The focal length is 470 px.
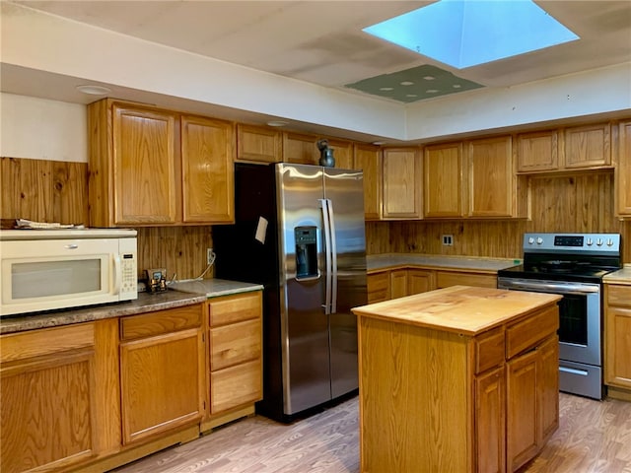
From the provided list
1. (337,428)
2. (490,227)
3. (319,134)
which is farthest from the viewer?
(490,227)

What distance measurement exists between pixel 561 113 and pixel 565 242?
118 centimetres

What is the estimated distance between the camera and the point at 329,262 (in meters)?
3.32

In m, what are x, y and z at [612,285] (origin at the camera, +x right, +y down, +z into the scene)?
(2.14, 0.35, 3.37)

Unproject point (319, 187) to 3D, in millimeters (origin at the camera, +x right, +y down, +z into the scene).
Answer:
(31, -342, 3281)

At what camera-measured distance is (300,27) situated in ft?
7.88

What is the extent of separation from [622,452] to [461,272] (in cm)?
197

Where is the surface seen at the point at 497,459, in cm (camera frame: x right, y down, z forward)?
(83, 102, 213)

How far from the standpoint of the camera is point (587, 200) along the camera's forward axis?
3.99 metres

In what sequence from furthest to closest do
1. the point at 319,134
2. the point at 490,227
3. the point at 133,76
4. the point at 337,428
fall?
the point at 490,227, the point at 319,134, the point at 337,428, the point at 133,76

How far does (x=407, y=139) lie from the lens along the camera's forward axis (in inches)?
171

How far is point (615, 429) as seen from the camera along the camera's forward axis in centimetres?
296

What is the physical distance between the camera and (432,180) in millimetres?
4547

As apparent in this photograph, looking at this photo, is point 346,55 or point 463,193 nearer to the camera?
point 346,55

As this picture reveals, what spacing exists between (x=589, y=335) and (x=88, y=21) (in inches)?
150

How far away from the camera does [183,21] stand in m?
2.32

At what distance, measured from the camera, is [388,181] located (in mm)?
4594

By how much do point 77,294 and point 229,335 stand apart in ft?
3.18

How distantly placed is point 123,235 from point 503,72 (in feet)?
8.89

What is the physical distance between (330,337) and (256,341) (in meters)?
0.54

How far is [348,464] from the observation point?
8.47ft

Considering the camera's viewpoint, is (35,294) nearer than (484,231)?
Yes
